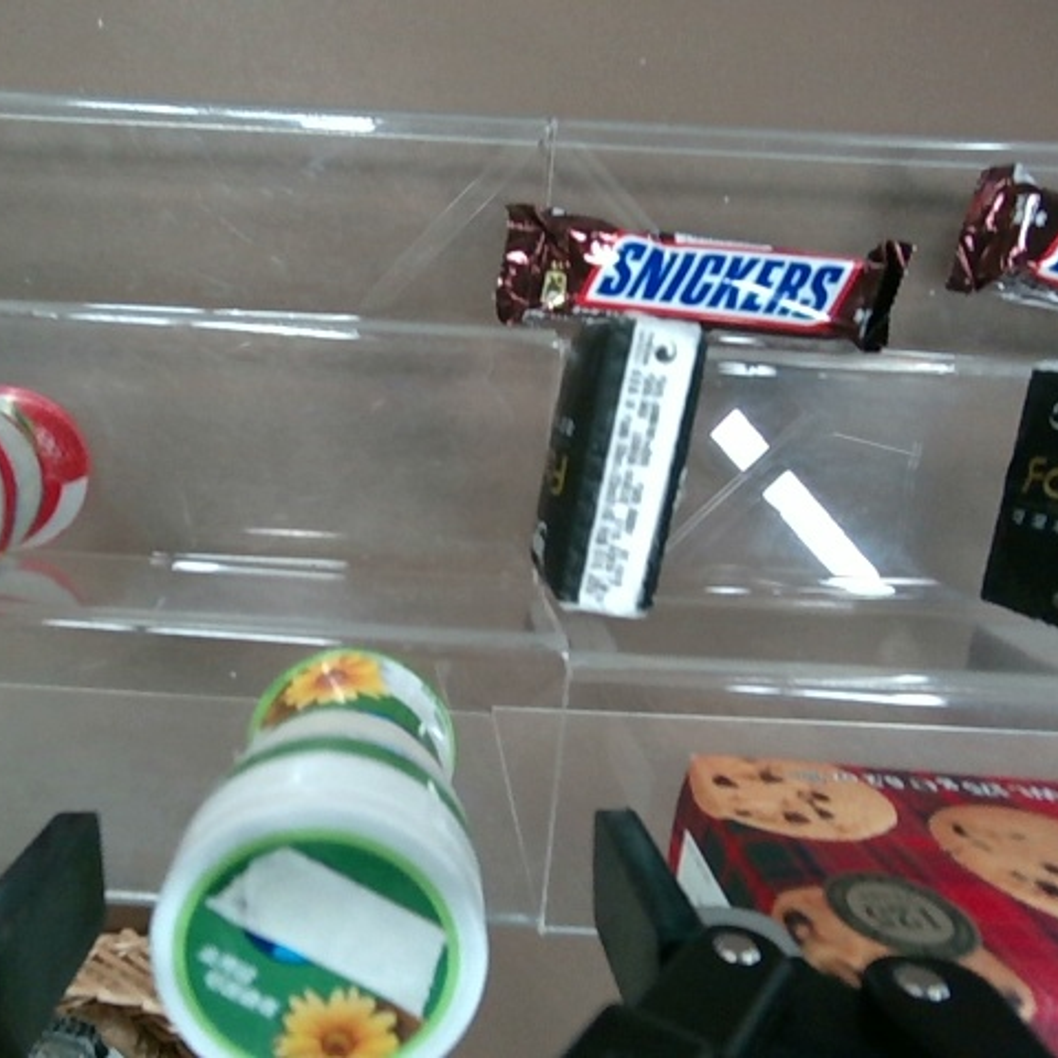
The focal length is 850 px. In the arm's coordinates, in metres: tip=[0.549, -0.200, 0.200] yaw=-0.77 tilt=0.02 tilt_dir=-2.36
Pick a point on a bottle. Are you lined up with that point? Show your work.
Bottle: pixel (331, 904)
Where the gripper would land: (351, 821)
Offset right in the image ≈ -0.002 m
Offset up in the image ≈ -0.002 m
Image right, in the arm's axes = (cos(yaw), sin(yaw)) = (cos(-0.77), sin(-0.77)) = (0.718, -0.696)
Image up, in the arm's axes = (-sin(yaw), cos(yaw)) = (0.696, 0.718)
Move = offset right · image right + offset up · image up = -0.002 · (0.718, -0.696) + (-0.002) · (0.696, 0.718) = (-0.003, 0.000) m
Target = tip + move = (0.549, -0.200) + (-0.003, 0.000) = (0.546, -0.200) m
Length of the move = √((-0.003)² + 0.000²) = 0.003 m
Lined up (within 0.02 m)? 0.003 < 0.02, so yes
